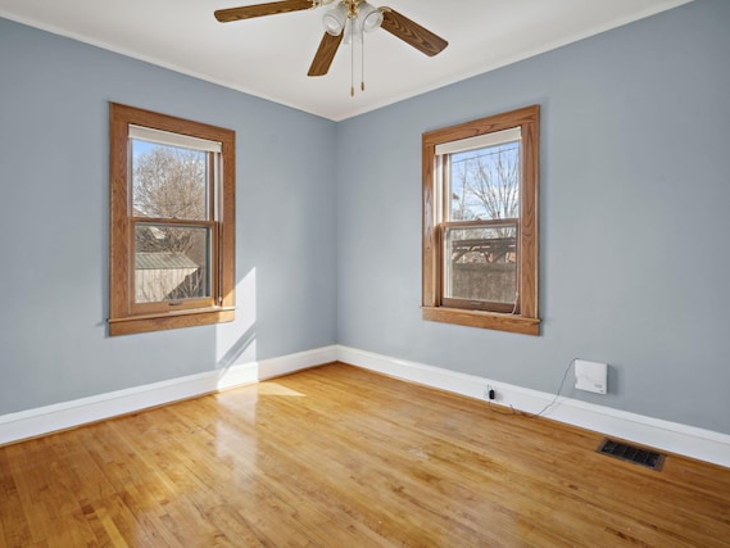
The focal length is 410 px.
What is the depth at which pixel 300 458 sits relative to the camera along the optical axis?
2580 millimetres

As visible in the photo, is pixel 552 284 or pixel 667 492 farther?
pixel 552 284

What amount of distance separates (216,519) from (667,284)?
303cm

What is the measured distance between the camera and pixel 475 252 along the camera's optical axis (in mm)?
3805

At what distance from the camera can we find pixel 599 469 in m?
2.53

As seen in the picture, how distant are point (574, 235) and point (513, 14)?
1.60m

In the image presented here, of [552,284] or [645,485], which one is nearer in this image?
[645,485]

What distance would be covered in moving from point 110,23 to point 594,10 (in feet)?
10.8

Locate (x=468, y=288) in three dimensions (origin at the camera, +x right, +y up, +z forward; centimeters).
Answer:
(96, -13, 387)

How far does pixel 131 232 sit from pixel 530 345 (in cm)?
336

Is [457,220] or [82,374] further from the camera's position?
[457,220]

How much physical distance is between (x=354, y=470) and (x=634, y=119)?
2944 millimetres

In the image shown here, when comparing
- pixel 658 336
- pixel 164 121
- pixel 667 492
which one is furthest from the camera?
pixel 164 121

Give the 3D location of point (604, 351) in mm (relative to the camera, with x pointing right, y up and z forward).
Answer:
(1714, -552, 3026)

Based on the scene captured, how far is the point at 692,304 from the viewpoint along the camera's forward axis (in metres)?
2.70

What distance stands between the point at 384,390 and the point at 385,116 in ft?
9.27

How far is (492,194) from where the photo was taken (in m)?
3.66

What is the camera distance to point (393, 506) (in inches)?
83.2

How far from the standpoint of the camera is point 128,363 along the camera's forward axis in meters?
3.26

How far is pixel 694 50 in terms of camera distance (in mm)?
2664

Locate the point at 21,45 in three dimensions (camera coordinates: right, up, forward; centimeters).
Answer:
(-237, 157, 273)

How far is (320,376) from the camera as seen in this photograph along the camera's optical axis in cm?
431

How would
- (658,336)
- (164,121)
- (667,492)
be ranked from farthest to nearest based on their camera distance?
(164,121)
(658,336)
(667,492)
